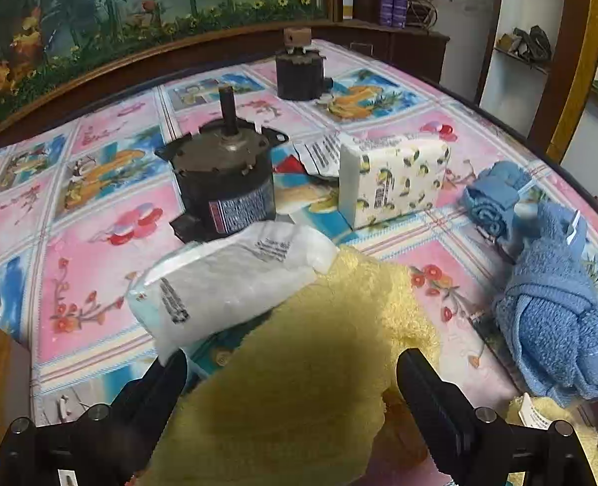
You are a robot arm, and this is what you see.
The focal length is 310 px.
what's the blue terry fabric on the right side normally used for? it's normally used for drying or wiping things.
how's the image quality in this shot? a bit soft and grainy
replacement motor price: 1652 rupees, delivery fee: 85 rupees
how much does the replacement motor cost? 1652 rupees
How much is the distance from the lemon-print tissue pack at pixel (390,178) to the patterned tablecloth at pixel (97,257)? Roughly is fine. Don't use digits. Twenty centimetres.
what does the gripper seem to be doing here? it seems to be picking up or moving a soft yellow cloth on the table.
What's farther from the viewpoint: the white plastic packet at pixel (226,282) or the patterned tablecloth at pixel (97,257)? The patterned tablecloth.
